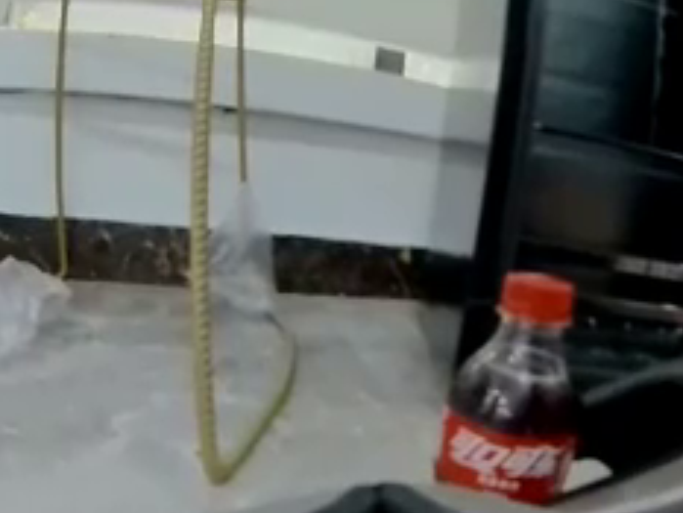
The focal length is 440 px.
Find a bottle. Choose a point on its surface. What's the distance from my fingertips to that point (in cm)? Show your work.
Where the fingertips would meet: at (381, 472), depth ≈ 11.0 cm
Bottle: at (508, 441), depth ≈ 16.1 cm
Ahead = object depth − fingertip depth = 16.1 − 11.0 = 5.1 cm
Right of the fingertips ≈ 5.3 cm
Down from the fingertips ≈ 1.4 cm
Straight-line distance = √(ahead² + right² + down²) = √(5.1² + 5.3² + 1.4²) = 7.5 cm
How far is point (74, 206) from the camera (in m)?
0.602
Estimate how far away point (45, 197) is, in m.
0.586
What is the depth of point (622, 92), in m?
0.530
